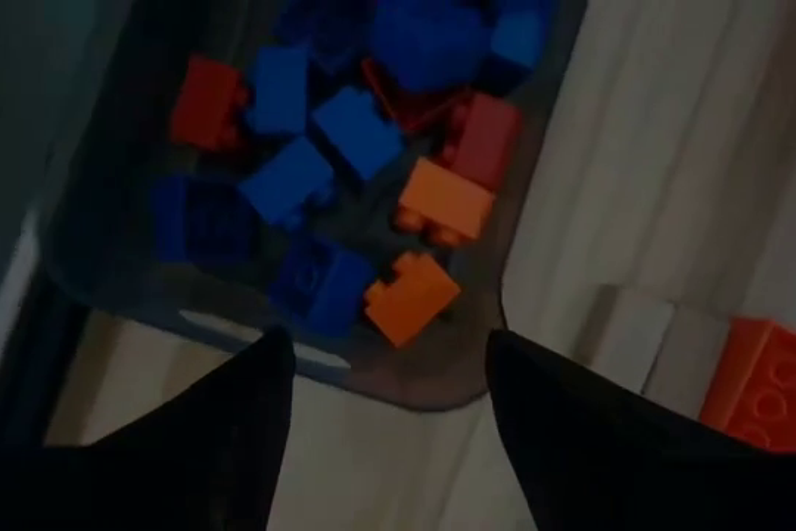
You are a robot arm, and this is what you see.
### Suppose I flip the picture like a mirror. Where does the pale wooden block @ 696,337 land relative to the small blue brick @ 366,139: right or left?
left

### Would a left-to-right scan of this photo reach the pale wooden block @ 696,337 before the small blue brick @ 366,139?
no

